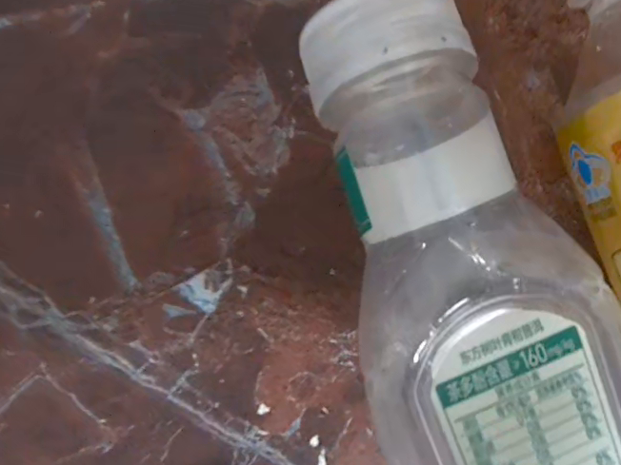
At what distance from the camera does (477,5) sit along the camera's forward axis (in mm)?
176

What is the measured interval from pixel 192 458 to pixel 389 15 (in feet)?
0.379

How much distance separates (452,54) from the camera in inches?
5.55

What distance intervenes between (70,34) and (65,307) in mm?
64

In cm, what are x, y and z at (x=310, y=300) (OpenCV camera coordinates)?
(0.2, 1.7, 17.8)

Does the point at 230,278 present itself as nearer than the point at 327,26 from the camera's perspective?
No

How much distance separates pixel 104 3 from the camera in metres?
0.181

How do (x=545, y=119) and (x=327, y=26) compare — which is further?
(x=545, y=119)

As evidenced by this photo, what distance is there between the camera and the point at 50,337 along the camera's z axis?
18.2 cm

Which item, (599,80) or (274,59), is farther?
(274,59)

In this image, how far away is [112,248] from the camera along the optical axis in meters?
0.181

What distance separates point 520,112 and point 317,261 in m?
0.069

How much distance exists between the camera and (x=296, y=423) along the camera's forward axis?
17.8 cm

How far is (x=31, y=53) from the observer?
7.18 inches

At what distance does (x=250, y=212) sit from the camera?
7.05 inches

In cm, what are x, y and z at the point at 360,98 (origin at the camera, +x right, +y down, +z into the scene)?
(1.2, -2.8, 14.2)

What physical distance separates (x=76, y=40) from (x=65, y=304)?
6.2 centimetres

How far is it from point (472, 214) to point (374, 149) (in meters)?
0.025

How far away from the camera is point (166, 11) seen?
180 millimetres

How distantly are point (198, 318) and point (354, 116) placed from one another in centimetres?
6.8

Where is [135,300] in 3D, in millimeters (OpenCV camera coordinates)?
(-41, 16, 181)
